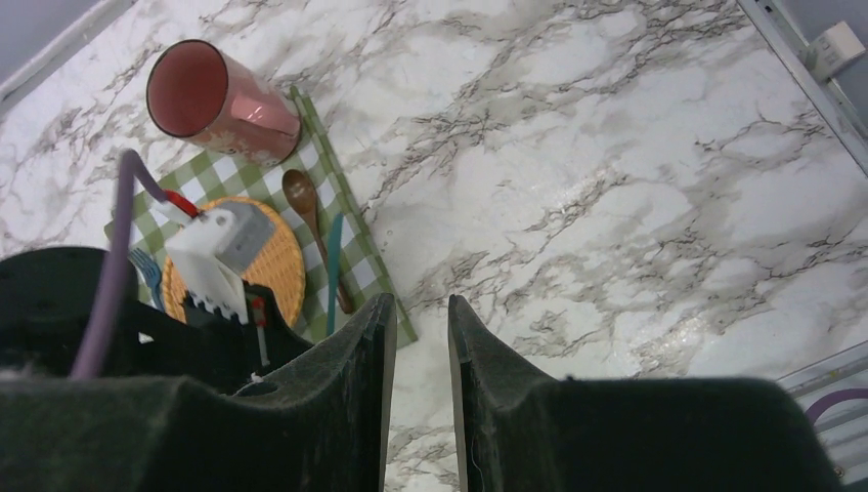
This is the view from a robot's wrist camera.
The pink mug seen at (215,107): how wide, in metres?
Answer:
I'd estimate 0.079 m.
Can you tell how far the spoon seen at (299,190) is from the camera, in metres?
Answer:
0.463 m or so.
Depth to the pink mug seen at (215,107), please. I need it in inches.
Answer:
That's 14.6 in.
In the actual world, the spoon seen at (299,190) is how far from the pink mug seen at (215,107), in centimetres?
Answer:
About 11.7 cm, straight-line.
